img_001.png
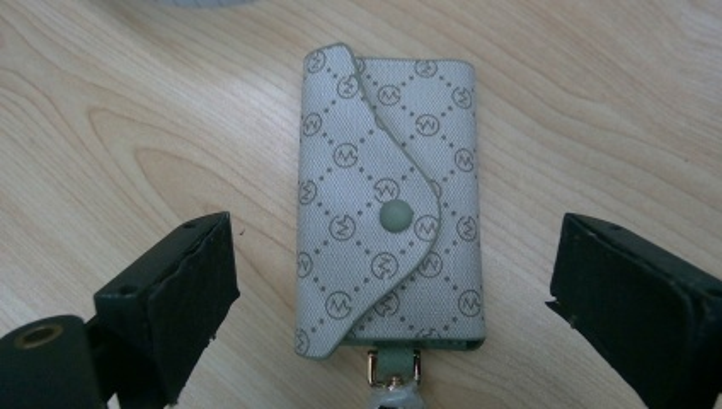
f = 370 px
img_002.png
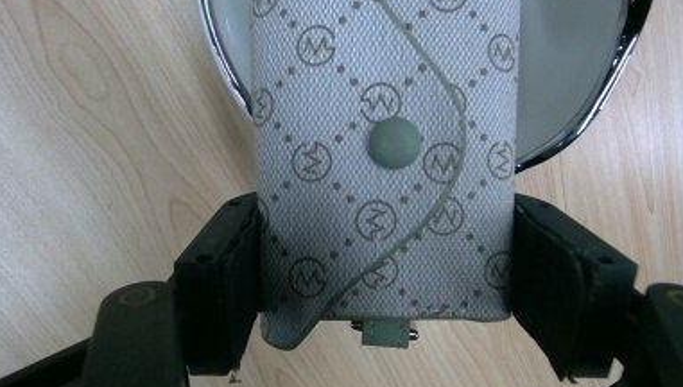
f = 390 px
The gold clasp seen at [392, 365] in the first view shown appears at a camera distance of 0.125 m.
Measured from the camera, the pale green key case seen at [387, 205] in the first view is 0.120 m away.
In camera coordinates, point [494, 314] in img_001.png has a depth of 0.138 m.
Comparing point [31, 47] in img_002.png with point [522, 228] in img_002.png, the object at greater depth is point [31, 47] in img_002.png.
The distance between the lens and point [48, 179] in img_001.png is 0.150 m.
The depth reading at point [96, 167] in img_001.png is 0.151 m.
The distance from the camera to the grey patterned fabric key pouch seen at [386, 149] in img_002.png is 0.079 m.
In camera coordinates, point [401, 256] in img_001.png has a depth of 0.117 m.
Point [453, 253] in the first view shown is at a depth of 0.122 m.
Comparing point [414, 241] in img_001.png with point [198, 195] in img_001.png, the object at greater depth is point [198, 195] in img_001.png.
